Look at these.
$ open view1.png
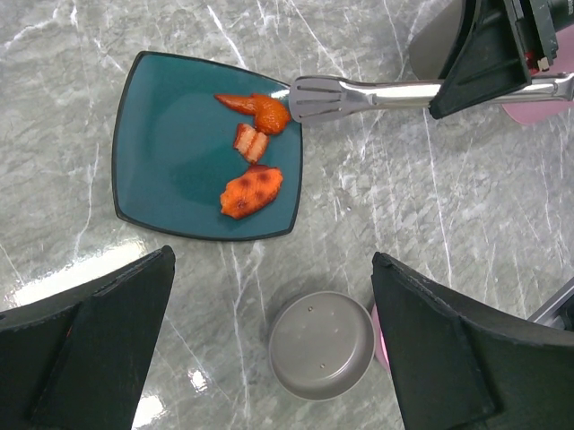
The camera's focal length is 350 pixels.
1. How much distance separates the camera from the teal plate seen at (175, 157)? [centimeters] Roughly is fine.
34cm
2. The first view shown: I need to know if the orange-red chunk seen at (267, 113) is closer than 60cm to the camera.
Yes
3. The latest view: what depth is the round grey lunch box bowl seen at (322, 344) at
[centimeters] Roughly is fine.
37cm
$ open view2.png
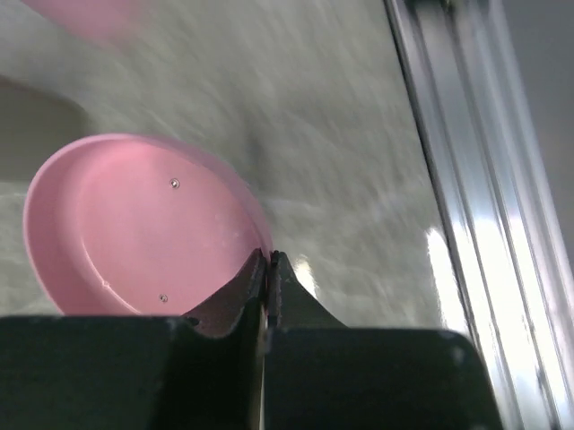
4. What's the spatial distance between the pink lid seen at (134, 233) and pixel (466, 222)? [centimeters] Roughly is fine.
30cm
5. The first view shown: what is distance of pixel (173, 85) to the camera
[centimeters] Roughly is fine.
35cm
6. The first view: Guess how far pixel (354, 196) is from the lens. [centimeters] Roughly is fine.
42cm
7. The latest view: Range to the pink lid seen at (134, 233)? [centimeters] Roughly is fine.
17cm
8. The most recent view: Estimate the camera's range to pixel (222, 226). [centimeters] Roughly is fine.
15cm
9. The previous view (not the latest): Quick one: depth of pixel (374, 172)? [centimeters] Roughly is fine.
44cm
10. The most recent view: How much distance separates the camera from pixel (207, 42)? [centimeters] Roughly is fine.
39cm
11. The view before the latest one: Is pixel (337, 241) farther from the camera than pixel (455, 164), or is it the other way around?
Pixel (455, 164)
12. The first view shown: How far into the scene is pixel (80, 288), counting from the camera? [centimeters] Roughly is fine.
10cm
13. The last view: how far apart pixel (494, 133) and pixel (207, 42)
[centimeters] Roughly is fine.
31cm
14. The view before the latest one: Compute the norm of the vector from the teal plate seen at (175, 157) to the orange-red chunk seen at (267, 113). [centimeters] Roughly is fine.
11cm
